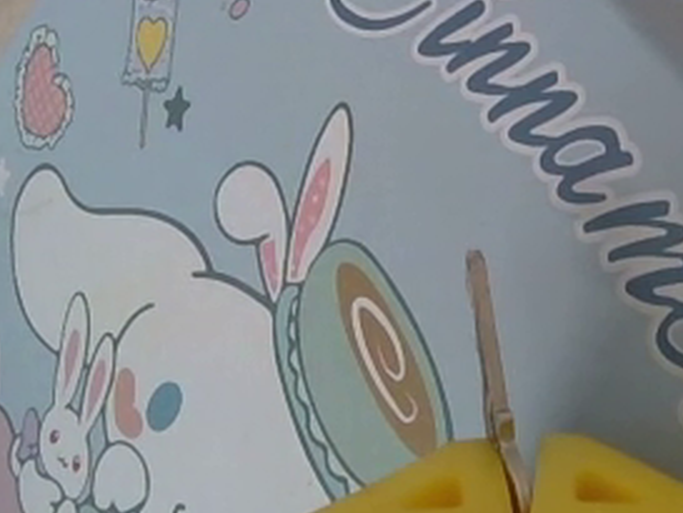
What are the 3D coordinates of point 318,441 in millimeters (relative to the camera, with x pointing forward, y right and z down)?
(121, -2, 21)

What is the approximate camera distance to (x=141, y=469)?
0.471 feet

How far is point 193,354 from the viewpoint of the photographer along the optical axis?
13.6 cm

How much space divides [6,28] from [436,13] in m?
0.24

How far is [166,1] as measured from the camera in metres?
0.14

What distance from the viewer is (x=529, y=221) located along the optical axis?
0.10 m

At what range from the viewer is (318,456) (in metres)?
0.12

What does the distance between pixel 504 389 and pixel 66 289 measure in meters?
0.08

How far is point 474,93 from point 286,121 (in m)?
0.03

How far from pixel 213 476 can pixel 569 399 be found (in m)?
0.05

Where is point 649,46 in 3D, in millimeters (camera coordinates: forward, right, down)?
(94, 31, -21)

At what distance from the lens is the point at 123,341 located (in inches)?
5.76

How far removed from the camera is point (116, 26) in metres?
0.15

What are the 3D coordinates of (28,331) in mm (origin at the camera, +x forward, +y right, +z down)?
(163, -47, 11)

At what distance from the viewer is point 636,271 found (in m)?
0.09

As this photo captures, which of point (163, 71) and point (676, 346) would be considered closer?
point (676, 346)

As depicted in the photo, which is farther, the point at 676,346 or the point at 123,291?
the point at 123,291

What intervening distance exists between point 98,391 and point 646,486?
0.300 feet

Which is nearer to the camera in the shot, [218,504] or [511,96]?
[511,96]

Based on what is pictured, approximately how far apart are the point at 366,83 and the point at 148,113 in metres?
0.04

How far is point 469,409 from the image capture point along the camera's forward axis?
0.11m
